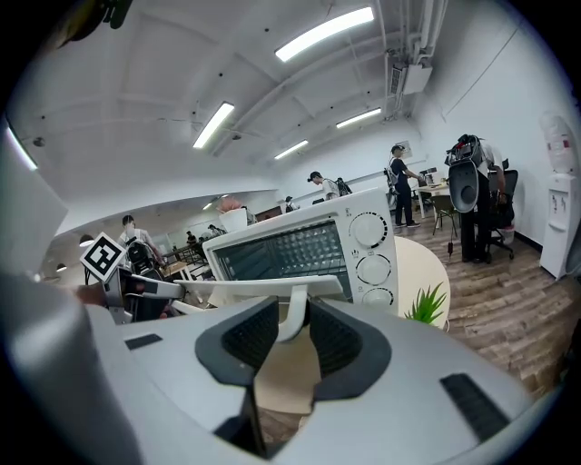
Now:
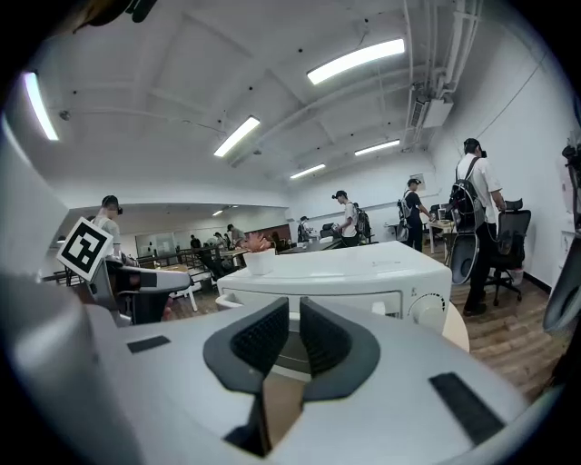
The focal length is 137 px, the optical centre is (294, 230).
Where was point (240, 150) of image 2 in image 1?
[218, 138]
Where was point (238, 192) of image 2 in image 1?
[224, 181]
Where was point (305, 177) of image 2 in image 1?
[289, 156]
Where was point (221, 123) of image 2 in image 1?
[195, 114]
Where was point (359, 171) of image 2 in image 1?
[343, 144]
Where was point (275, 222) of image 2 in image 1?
[266, 205]
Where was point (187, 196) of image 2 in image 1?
[174, 194]
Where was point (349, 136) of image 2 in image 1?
[329, 109]
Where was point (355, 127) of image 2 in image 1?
[334, 99]
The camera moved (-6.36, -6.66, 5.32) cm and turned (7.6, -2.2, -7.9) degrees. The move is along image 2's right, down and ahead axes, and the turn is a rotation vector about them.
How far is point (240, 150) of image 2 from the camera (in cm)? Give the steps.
Match in image 1: (218, 138)
Lens distortion: too large to triangulate
Estimated depth ≈ 324.5 cm
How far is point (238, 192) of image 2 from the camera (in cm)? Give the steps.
Match in image 1: (224, 181)
Lens distortion: too large to triangulate
Estimated depth ≈ 394.1 cm
